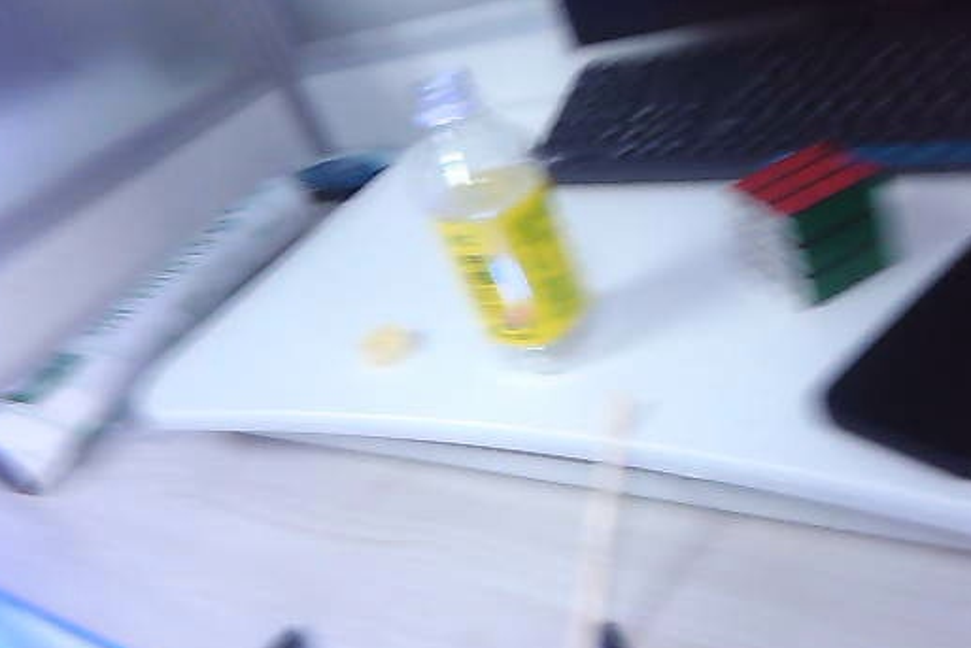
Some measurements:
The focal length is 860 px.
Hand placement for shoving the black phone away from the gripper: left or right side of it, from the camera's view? left
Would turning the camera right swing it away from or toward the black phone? toward
